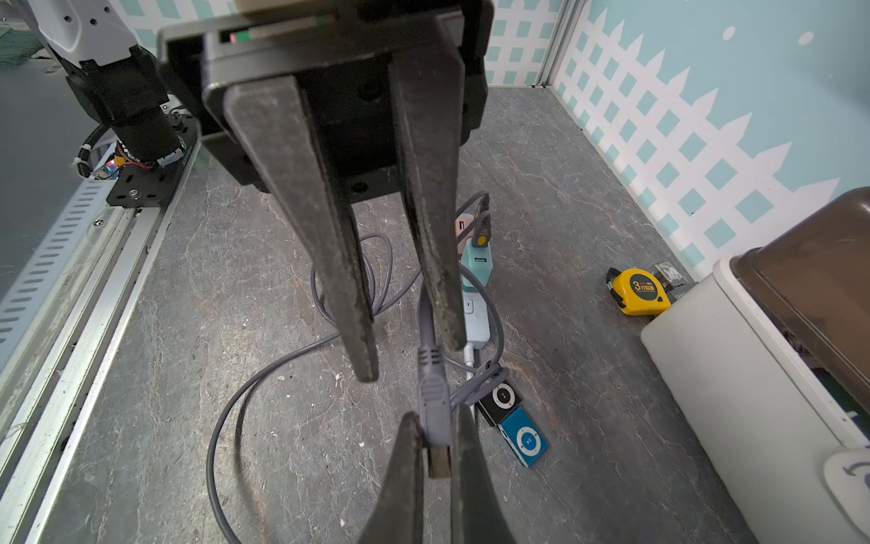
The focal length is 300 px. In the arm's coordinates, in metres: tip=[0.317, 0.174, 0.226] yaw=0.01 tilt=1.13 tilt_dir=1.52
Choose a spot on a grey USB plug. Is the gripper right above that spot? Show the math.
Grey USB plug: at (434, 404)
Where the gripper would land: (430, 437)
Gap right in the picture: about -0.001 m
Gap up in the picture: about 0.005 m
Picture right, in the arm's axes = (cos(yaw), sin(yaw)) = (cos(0.01), sin(0.01)) = (1.000, 0.010)
Picture up, in the arm's axes = (-sin(yaw), cos(yaw)) = (-0.010, 1.000)
Move = gap right * picture right + gap up * picture up = -0.001 * (1.000, 0.010) + 0.005 * (-0.010, 1.000) = (-0.001, 0.005) m
New position = tip + move = (0.317, 0.174) + (-0.001, 0.005) = (0.316, 0.179) m
Distance to move = sqrt((-0.001)^2 + 0.005^2) = 0.005 m
Lined up (within 0.02 m)? 0.005 < 0.02, so yes
